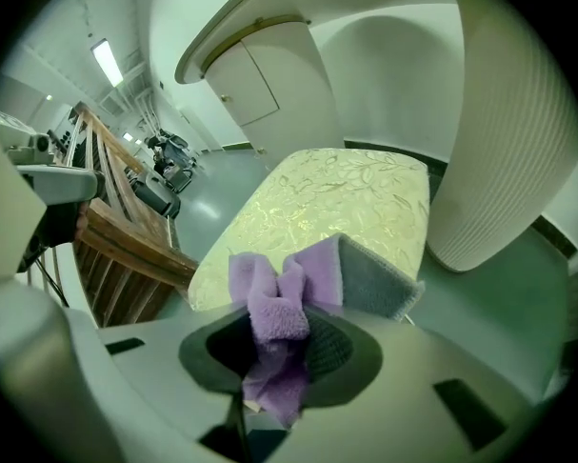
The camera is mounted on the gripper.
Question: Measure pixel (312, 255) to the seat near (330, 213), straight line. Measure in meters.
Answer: 0.055

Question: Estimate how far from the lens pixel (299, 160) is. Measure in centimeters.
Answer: 23.3

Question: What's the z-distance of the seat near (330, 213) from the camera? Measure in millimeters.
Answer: 151

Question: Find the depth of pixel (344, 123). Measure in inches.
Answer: 27.7

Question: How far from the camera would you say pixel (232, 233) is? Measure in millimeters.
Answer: 197

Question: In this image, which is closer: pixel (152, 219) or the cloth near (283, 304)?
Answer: cloth near (283, 304)

